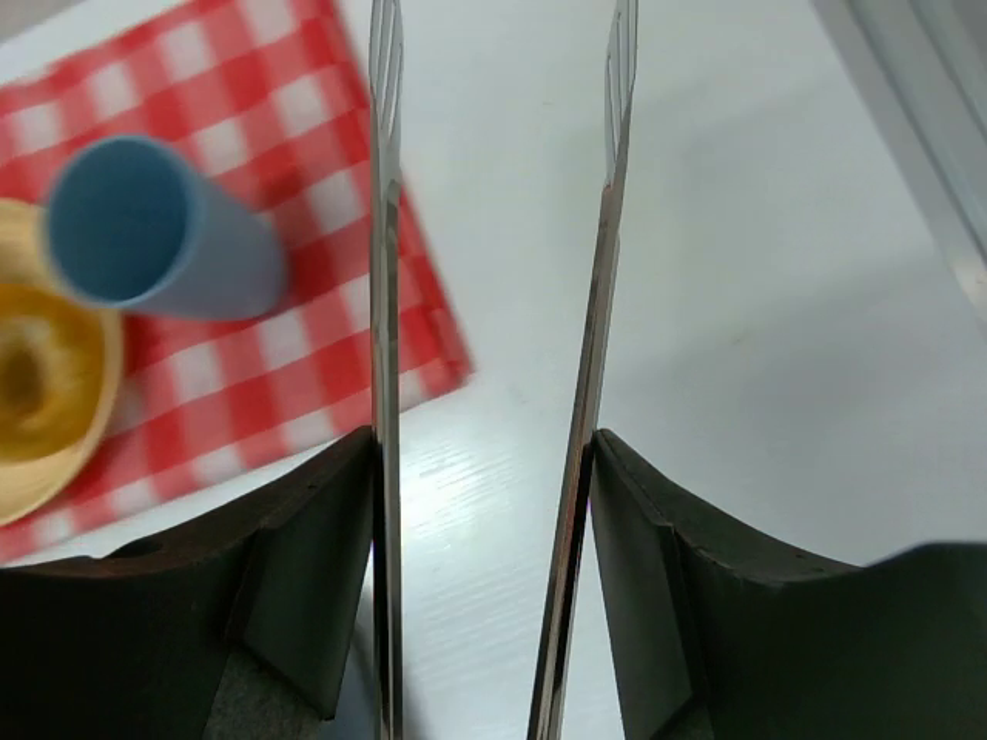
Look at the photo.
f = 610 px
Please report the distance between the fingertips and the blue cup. 257 mm
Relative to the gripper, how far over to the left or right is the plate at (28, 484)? 282 mm to the left
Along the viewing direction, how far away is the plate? 359 mm
